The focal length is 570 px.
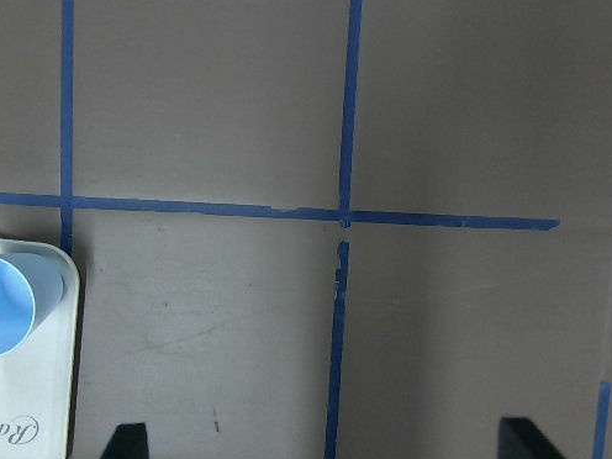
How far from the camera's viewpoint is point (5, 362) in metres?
0.50

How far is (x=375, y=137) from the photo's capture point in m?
0.49

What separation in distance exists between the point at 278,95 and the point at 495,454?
1.228ft

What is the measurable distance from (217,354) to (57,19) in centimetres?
31.7

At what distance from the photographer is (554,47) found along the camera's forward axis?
49.1cm

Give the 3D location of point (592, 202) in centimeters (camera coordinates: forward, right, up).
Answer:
(50.7, 24.7, 2.3)

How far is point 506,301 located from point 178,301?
0.945 feet

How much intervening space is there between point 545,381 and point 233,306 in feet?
0.94

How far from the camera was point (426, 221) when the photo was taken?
501mm

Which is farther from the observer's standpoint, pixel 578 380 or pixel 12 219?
pixel 578 380

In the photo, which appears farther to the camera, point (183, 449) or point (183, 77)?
point (183, 449)

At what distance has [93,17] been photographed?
0.47m

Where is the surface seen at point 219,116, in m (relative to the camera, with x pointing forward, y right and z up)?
(0.483, -0.074, 0.096)

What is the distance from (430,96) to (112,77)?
10.57 inches

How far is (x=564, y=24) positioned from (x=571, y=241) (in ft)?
0.60

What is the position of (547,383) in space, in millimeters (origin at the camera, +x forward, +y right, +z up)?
(522, 214, -137)

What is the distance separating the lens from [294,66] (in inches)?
18.97

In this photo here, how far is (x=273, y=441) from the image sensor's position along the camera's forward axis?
0.52 metres

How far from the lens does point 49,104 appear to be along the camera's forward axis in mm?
475

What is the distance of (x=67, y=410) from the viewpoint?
1.618ft
